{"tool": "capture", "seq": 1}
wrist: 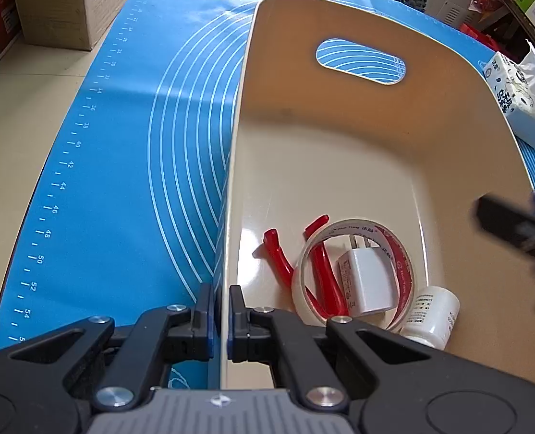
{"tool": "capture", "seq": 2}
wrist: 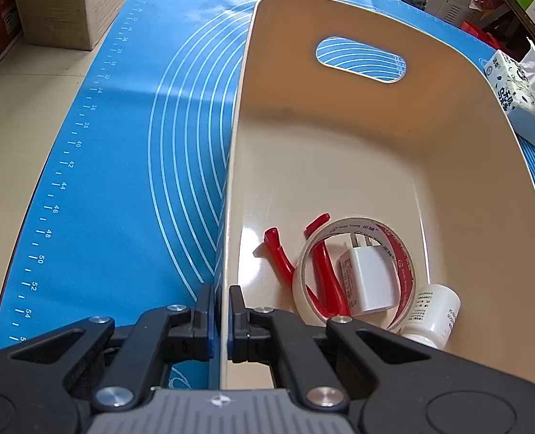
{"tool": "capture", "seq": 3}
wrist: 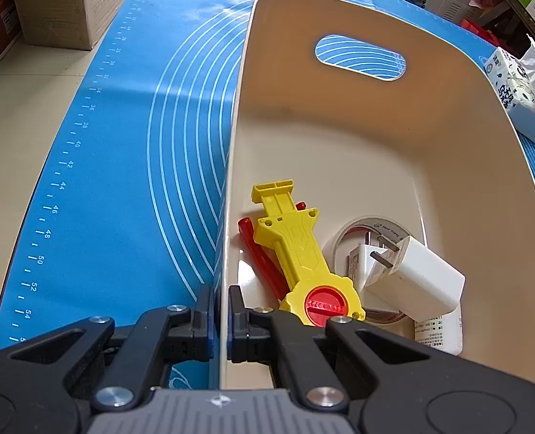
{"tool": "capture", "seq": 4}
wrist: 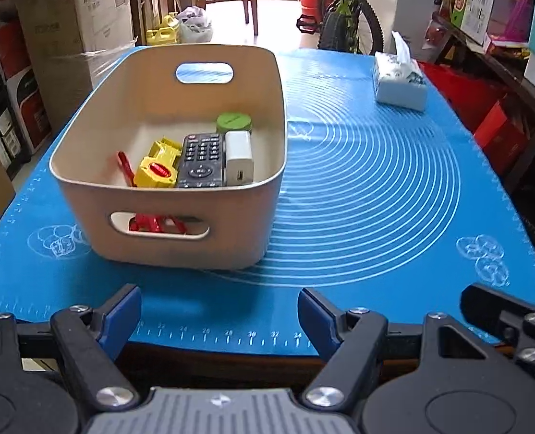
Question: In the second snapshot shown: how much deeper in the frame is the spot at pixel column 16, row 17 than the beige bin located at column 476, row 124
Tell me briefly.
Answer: 494 mm.

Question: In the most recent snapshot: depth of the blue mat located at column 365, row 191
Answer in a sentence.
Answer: The blue mat located at column 365, row 191 sits about 428 mm away.

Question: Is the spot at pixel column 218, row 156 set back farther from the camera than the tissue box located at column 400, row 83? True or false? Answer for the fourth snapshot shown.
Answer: false

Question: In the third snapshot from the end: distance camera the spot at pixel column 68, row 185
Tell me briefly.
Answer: Roughly 232 mm from the viewpoint.

